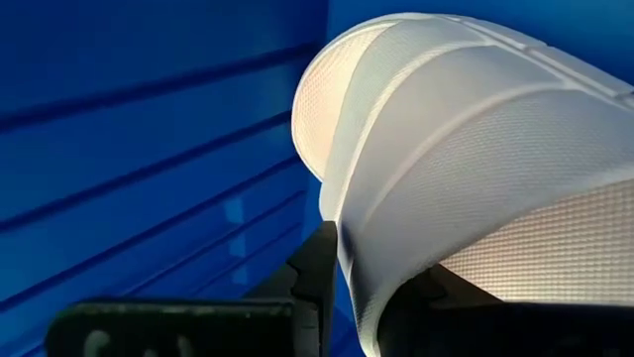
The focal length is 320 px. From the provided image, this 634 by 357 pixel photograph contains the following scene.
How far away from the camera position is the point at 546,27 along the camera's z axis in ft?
0.31

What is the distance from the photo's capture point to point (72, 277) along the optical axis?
118 mm

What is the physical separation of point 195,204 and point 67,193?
0.05 m

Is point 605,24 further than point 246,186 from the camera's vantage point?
No

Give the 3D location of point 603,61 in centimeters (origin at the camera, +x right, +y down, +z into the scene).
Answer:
(7.9, -3.3, 8.9)

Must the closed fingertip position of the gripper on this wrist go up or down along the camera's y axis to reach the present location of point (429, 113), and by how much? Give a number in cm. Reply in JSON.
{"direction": "up", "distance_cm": 3.7}

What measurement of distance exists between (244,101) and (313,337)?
10.6 centimetres

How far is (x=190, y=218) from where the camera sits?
0.479 feet

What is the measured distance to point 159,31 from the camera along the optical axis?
0.305 ft

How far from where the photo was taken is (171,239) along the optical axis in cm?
14.5

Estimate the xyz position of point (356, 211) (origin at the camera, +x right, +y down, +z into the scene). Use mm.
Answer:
(11, 9, 97)

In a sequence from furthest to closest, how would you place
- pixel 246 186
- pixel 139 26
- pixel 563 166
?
pixel 246 186 → pixel 139 26 → pixel 563 166

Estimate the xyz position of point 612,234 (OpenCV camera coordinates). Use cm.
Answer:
(7.2, 1.3, 7.8)

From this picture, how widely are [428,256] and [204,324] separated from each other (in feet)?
0.17

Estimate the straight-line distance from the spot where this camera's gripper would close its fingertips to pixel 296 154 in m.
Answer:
0.08

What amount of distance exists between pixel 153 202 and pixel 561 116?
13.3cm

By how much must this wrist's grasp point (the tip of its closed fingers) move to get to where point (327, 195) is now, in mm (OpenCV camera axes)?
(-7, -14, 16)

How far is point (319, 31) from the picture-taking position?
0.454 ft

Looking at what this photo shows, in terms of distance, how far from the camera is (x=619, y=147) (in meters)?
0.06

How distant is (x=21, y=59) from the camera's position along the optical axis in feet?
0.25

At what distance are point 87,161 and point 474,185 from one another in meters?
0.11

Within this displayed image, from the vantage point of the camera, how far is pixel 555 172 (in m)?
0.06

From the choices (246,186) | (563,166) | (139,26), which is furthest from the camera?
(246,186)

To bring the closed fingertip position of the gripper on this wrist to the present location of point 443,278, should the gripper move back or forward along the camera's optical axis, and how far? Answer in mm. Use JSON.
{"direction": "back", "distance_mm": 43}

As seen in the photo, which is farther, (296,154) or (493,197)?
(296,154)

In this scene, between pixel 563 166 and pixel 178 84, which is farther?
pixel 178 84

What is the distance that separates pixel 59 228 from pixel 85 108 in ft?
0.14
